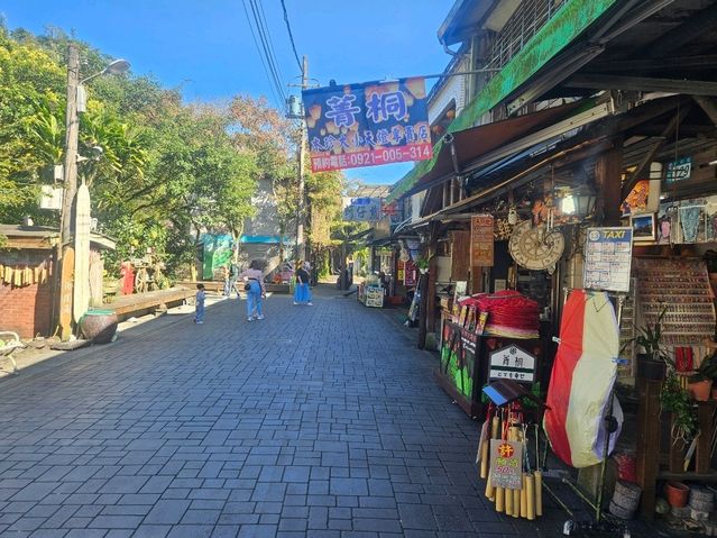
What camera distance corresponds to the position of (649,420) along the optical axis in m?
3.59

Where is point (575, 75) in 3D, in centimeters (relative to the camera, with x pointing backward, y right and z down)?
(-325, 144, -128)

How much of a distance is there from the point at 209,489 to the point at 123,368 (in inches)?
187

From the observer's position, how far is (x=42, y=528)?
3256 mm

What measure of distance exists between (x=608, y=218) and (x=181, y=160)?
18800 millimetres

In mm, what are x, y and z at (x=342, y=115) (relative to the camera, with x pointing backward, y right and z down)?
(-6011, -193, -1885)

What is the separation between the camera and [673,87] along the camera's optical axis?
3252 mm

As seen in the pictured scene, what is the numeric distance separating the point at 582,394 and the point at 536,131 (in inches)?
98.3

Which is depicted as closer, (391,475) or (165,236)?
(391,475)

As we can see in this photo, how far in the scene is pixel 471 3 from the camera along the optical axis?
987cm

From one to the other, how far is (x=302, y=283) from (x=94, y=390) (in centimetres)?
1178

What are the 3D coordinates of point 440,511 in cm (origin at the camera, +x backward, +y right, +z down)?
(-363, 61, 180)

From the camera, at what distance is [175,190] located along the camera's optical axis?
1980 centimetres

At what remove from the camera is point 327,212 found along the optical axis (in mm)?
30638

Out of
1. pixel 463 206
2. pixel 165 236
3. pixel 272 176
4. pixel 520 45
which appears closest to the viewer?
pixel 463 206

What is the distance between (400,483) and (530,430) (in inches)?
78.8

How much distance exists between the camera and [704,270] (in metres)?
5.22

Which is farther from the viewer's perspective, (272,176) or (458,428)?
(272,176)

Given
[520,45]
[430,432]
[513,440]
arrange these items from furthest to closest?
[520,45] → [430,432] → [513,440]

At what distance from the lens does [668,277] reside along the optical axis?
5.28 meters

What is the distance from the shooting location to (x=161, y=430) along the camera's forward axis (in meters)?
5.08

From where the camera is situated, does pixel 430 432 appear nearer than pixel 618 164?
No

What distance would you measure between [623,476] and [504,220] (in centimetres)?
462
